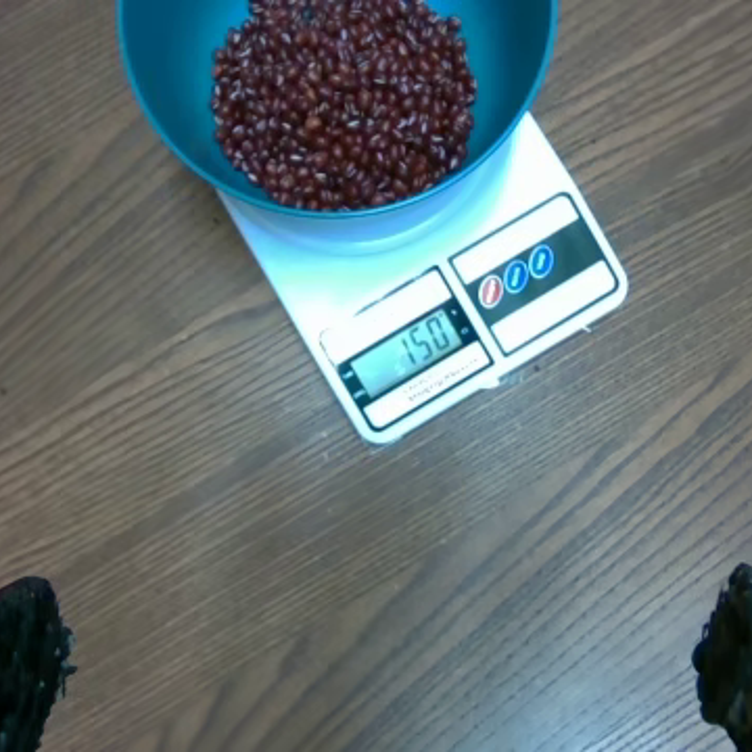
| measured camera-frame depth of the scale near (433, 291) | 33.0cm |
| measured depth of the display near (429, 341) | 33.3cm |
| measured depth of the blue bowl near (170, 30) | 28.5cm |
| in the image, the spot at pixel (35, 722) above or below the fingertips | below |
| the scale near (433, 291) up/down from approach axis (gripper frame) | 3.6cm down |
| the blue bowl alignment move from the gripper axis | 9.6cm to the left, 7.9cm up |
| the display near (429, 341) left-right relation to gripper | right |
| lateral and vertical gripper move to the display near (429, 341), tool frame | 1.6cm to the right, 5.8cm down |
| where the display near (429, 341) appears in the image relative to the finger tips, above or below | above |
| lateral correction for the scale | right |
